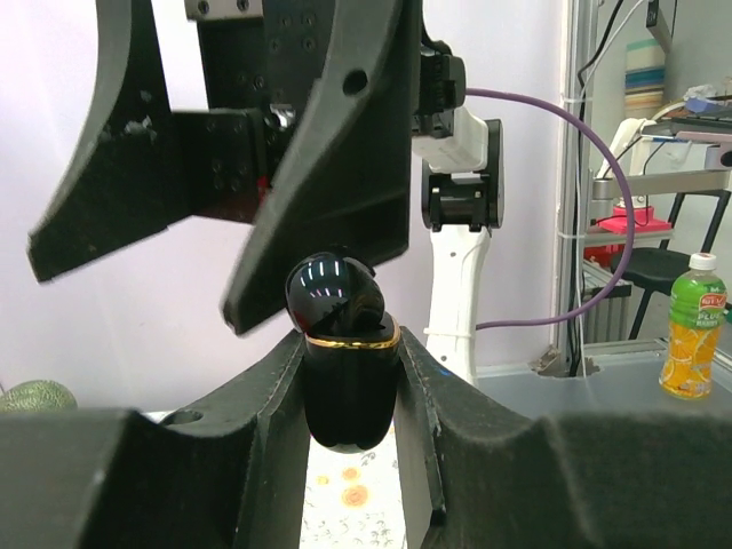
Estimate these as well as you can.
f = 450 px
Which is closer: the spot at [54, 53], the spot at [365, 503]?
The spot at [365, 503].
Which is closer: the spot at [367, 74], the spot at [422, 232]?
The spot at [367, 74].
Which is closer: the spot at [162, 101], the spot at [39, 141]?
The spot at [162, 101].
